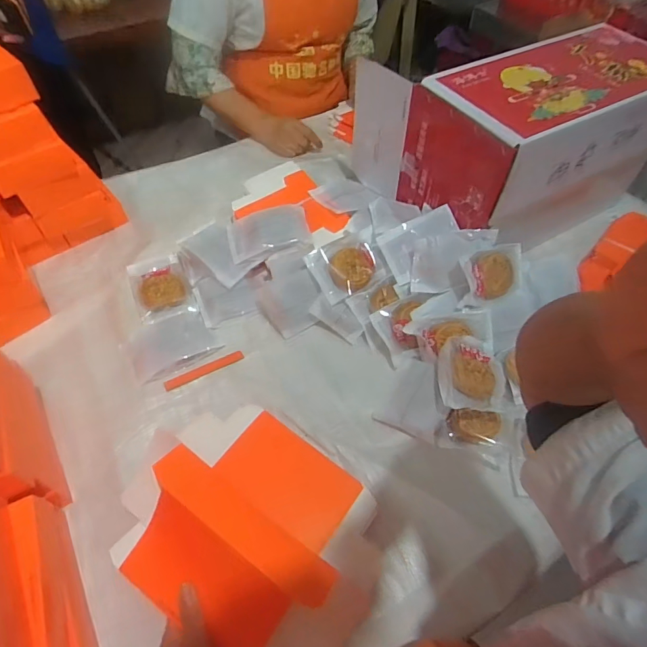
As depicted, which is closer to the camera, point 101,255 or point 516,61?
point 516,61

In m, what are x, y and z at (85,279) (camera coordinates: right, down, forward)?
(-0.410, -0.075, 0.744)

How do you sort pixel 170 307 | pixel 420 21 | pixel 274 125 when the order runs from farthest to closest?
pixel 420 21 > pixel 274 125 > pixel 170 307

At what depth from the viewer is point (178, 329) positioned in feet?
2.19

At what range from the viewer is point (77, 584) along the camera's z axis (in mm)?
474

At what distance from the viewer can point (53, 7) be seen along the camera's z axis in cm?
143.0

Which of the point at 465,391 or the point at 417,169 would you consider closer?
the point at 465,391

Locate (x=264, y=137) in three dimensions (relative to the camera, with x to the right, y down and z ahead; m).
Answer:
(-0.131, -0.417, 0.965)

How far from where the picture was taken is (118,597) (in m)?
0.48

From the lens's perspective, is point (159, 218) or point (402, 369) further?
point (159, 218)

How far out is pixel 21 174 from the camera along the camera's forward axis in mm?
653

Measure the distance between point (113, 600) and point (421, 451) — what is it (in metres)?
0.39

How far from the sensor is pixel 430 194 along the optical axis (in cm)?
72.8

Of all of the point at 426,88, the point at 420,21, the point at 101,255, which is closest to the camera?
the point at 426,88

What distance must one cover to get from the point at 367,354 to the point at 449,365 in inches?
5.32

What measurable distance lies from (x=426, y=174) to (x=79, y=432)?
64.8 cm

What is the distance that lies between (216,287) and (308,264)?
17.0 cm

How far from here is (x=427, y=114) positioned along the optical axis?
2.122ft

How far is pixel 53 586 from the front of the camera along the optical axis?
1.418 feet

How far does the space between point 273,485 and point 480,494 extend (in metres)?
0.25

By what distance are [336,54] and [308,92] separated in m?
0.11

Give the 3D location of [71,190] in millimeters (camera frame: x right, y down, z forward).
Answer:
(-421, -222, 721)

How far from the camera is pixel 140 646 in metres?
0.45
